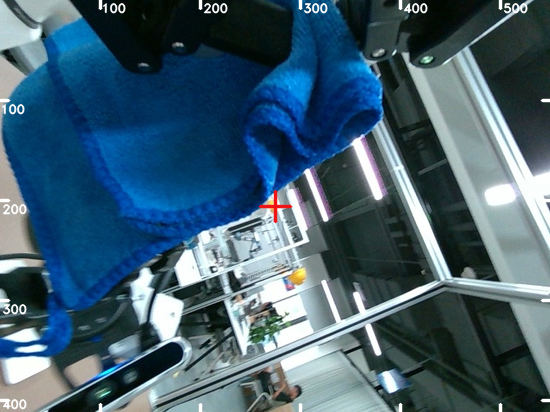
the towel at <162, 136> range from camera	145 millimeters
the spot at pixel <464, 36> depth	96 millimeters
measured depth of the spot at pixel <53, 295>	173 millimeters
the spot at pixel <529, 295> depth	812 millimeters
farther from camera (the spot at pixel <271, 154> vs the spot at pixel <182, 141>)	the spot at pixel <182, 141>
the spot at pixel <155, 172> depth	148 millimeters
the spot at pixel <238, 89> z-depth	136 millimeters
